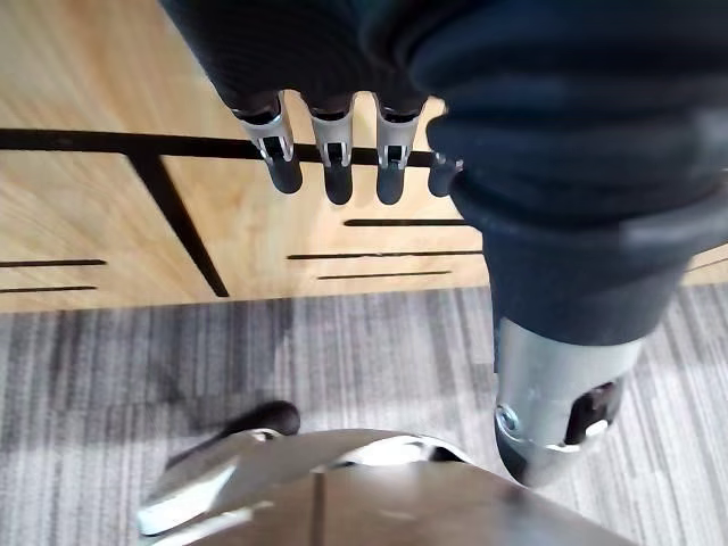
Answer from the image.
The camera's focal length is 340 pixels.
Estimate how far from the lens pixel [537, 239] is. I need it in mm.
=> 65mm
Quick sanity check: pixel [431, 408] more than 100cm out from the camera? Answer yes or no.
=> no
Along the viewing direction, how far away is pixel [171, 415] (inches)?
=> 23.4in
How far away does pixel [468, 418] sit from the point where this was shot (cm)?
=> 71.3cm
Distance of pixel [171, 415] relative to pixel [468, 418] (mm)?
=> 559mm
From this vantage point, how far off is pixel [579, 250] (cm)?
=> 6.3cm
